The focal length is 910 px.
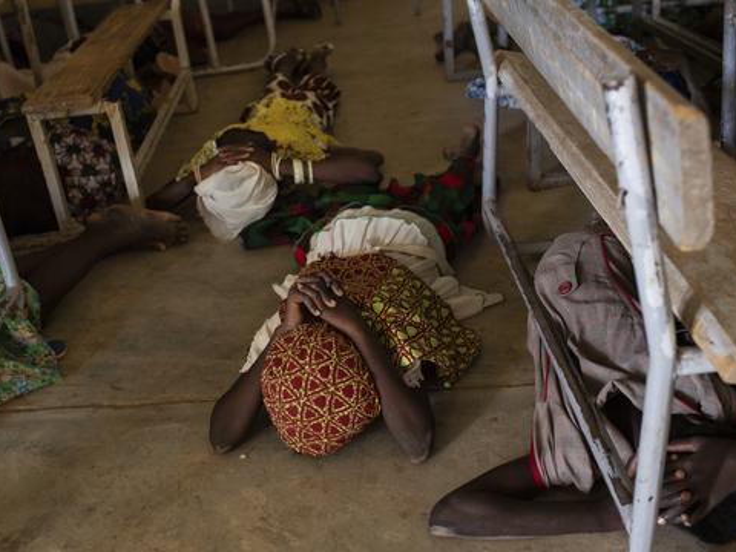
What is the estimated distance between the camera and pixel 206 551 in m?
1.81

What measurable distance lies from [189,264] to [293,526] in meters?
1.31

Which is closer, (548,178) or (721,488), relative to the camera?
(721,488)

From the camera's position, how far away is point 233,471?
2.02 m

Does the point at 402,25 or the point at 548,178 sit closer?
the point at 548,178

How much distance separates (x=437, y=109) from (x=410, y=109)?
131mm

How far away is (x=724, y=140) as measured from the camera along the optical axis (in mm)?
3094

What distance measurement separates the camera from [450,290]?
8.16ft

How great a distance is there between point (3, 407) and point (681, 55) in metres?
2.84

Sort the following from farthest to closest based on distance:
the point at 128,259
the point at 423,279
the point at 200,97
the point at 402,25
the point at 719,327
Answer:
the point at 402,25
the point at 200,97
the point at 128,259
the point at 423,279
the point at 719,327

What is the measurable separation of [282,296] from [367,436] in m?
0.62

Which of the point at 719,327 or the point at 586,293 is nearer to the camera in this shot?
the point at 719,327

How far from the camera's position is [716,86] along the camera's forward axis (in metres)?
3.64

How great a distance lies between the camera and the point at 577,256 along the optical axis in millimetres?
1878

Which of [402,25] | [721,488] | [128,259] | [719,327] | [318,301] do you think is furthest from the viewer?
[402,25]

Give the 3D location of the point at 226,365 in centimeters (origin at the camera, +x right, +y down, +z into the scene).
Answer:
(-37, 24, 240)

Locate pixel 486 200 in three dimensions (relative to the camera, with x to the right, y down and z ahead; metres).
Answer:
(0.33, -0.21, 2.55)

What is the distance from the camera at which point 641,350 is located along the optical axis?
1714 mm

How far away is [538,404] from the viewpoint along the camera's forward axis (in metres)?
1.89

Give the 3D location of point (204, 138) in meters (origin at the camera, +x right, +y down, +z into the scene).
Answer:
(-0.73, -0.61, 4.04)

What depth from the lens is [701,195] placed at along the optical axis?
1045 mm

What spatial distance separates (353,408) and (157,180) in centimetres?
202

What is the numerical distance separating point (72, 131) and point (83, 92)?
0.34 m
